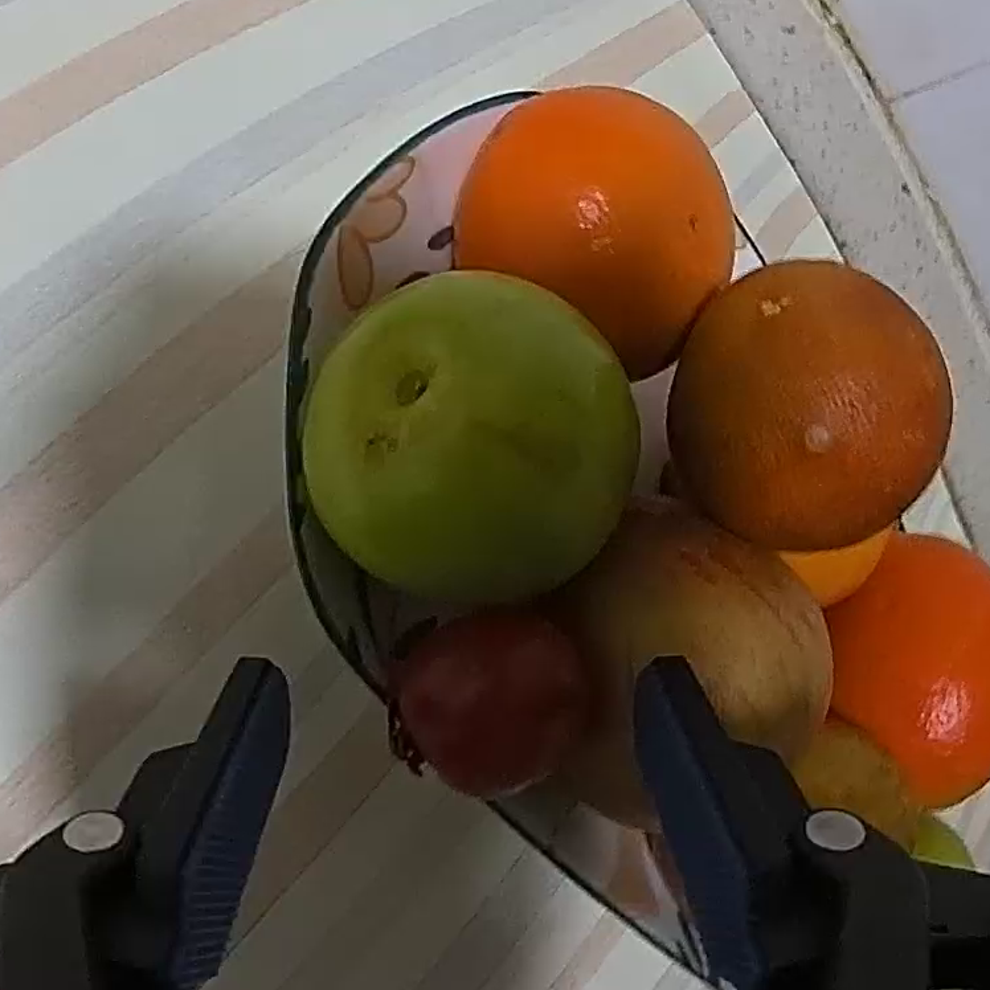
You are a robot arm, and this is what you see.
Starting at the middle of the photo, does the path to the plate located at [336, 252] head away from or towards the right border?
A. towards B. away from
B
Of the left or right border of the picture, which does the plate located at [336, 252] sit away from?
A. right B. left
A
